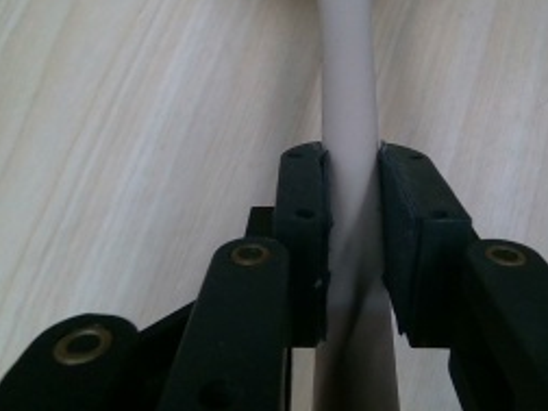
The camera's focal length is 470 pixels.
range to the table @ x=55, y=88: 17.0 centimeters
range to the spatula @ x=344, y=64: 11.3 centimeters
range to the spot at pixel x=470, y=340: 7.3 centimeters
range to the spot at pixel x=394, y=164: 9.4 centimeters
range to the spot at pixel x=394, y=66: 15.9 centimeters
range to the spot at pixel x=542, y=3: 15.9 centimeters
